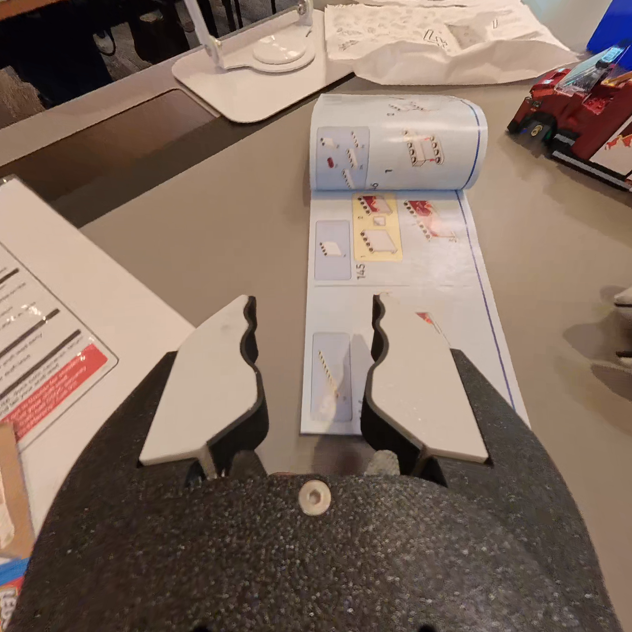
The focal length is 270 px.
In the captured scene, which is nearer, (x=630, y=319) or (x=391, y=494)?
(x=391, y=494)

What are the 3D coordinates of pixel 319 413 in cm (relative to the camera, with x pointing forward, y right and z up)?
(15.6, 0.2, -5.7)

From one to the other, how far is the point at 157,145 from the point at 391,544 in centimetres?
34.8

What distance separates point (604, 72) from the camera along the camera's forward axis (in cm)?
19.7

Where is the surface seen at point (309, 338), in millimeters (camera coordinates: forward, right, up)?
(175, -4, -15)

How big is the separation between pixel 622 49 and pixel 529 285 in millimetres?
192

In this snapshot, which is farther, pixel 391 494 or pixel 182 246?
pixel 182 246

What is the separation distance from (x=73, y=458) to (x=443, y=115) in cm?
32.9

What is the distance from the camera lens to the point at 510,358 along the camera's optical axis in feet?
0.551

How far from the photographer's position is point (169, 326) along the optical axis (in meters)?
0.185

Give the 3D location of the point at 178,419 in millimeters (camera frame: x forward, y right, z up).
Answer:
(68, -35, -26)

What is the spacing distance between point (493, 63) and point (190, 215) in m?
0.343

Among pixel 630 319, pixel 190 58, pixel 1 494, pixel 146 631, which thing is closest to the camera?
pixel 146 631

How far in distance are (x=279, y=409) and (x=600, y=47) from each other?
521 mm

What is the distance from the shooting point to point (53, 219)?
0.228 metres

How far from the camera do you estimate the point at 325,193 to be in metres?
0.225

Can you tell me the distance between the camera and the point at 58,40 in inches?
39.57

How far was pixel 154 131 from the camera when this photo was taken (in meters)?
0.275

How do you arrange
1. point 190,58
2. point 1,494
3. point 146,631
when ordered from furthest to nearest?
point 190,58 > point 1,494 > point 146,631

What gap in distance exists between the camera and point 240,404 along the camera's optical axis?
0.072 metres

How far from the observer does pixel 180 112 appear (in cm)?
28.8

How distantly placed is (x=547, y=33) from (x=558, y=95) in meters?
0.185

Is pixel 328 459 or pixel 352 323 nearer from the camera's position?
pixel 328 459
